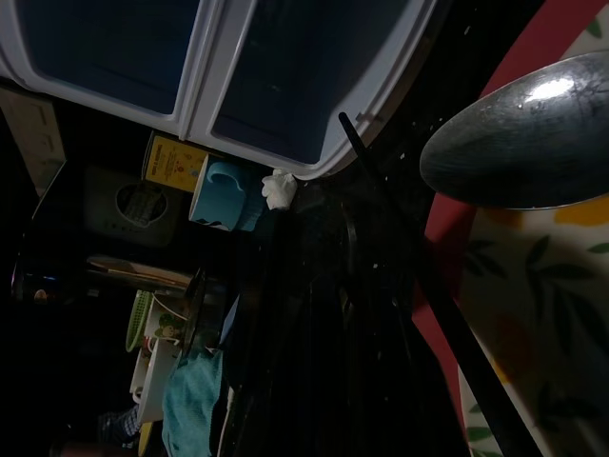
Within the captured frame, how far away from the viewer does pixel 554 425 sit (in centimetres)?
10.5

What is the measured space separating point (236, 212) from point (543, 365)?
381 millimetres

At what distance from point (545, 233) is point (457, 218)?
34mm

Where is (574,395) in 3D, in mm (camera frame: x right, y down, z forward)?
(71, 45, 103)

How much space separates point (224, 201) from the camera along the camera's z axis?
1.468ft

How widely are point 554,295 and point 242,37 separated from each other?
203 mm

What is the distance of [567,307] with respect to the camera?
0.11 m

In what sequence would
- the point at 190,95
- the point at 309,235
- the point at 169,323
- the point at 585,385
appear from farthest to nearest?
the point at 169,323
the point at 309,235
the point at 190,95
the point at 585,385

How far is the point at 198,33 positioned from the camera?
22.1 cm

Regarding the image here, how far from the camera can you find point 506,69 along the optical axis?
14.0 cm

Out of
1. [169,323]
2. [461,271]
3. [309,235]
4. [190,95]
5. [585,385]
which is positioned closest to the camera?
[585,385]

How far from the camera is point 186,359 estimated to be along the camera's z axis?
53.8 cm

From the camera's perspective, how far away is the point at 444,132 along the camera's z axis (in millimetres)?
149

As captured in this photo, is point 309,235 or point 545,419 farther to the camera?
point 309,235

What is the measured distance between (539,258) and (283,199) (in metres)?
0.28

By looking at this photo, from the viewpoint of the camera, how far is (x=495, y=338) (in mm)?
126

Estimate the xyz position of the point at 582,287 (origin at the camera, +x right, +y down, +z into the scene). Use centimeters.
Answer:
(7.7, 1.7, 10.8)

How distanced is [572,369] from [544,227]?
1.63 inches

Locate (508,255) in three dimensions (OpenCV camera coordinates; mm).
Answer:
(66, 9, 128)

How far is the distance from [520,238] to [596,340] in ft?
0.12

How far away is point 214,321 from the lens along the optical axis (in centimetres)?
56.8

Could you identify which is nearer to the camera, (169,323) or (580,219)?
(580,219)

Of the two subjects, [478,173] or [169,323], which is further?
[169,323]
